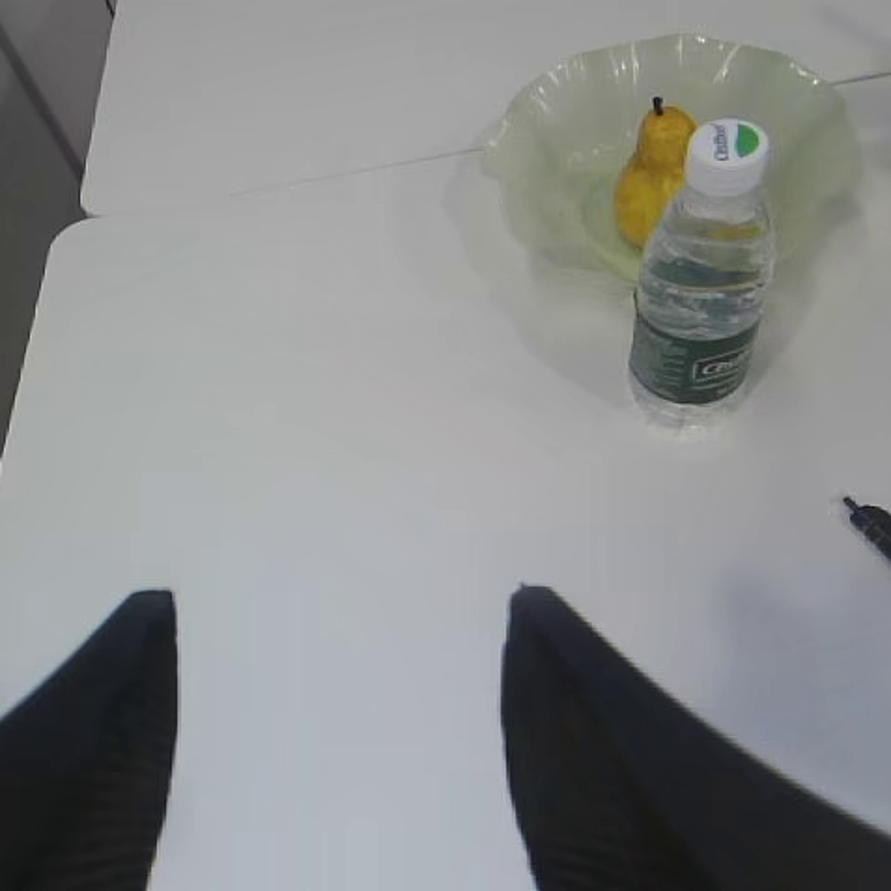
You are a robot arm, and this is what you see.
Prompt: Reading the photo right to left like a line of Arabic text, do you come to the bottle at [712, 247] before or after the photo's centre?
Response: before

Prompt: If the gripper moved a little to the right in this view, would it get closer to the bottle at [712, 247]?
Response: yes

